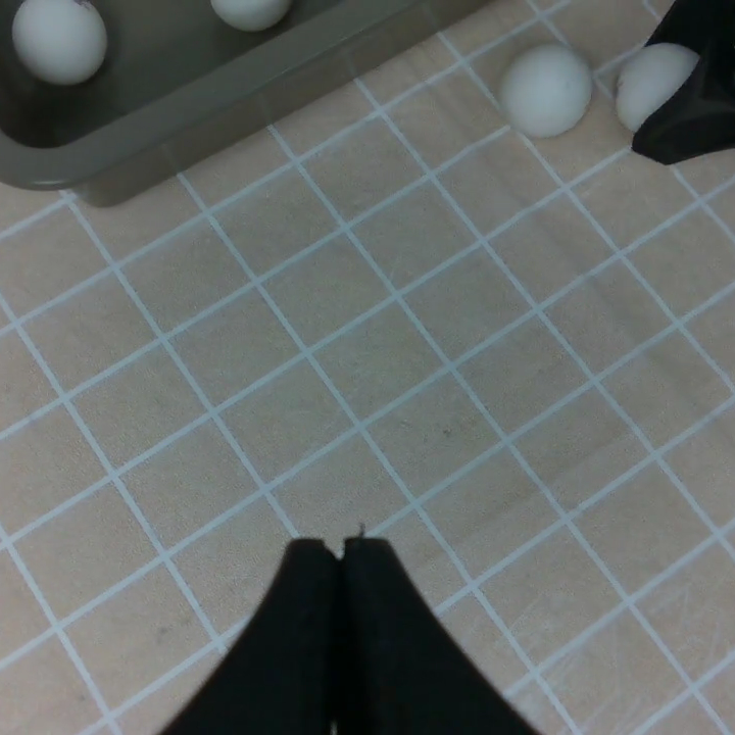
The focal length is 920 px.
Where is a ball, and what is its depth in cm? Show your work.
Position in the image: (543, 95)
Endpoints: (527, 51), (567, 130)
Span in the image = √((567 − 527)² + (130 − 51)²) = 89 px
Actual span ≈ 3.8 cm
Distance from the camera = focal length × actual span ÷ span in the image = 920 × 3.8 ÷ 89 = 39.3 cm
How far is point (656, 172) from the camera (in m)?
0.427
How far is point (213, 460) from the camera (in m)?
0.378
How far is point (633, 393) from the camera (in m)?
0.394
